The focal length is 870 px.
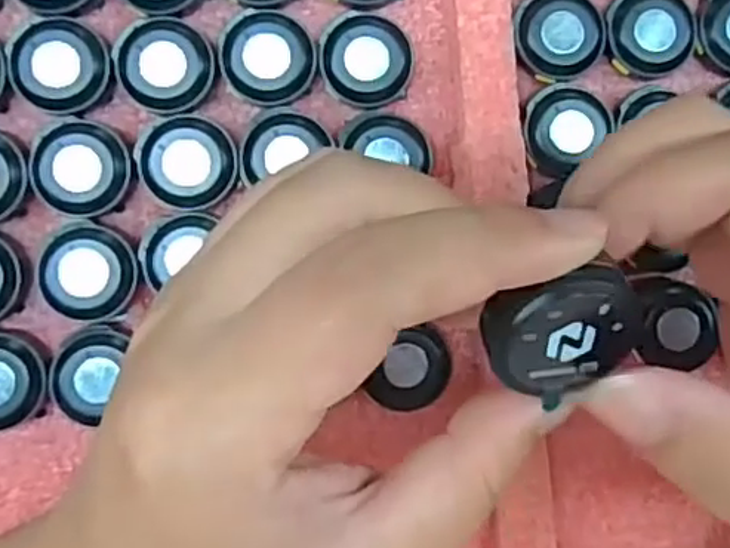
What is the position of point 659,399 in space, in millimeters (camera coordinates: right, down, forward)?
(54, 22, 156)

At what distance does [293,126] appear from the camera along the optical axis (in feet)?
0.89

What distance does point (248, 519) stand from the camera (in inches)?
5.99

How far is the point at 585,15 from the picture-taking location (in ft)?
0.88

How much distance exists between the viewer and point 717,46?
0.27 meters

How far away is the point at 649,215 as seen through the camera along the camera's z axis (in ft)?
0.54

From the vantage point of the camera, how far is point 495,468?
16.8 cm

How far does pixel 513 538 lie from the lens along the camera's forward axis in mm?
279

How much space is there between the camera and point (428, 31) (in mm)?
280

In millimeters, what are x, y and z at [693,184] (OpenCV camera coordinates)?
(63, -17, 160)

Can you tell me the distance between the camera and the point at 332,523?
0.546 ft
